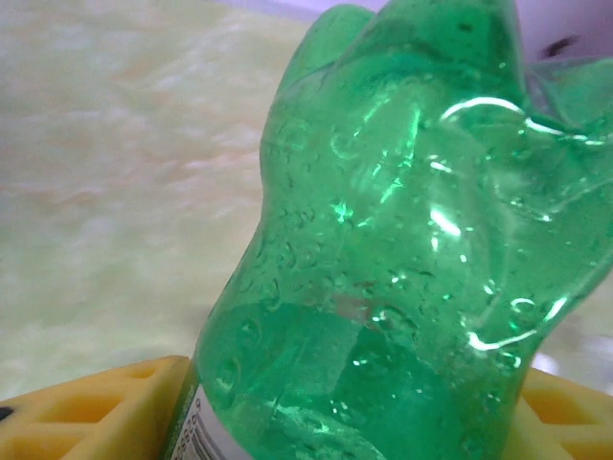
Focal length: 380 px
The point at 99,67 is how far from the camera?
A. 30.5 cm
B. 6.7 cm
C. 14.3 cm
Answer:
A. 30.5 cm
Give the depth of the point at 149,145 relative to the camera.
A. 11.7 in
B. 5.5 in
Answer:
A. 11.7 in
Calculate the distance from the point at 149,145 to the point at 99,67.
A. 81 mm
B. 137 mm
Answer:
A. 81 mm
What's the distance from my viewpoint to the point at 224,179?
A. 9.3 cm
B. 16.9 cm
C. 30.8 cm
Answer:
C. 30.8 cm
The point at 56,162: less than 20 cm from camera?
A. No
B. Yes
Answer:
A. No
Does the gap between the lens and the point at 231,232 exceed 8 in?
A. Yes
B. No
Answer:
A. Yes
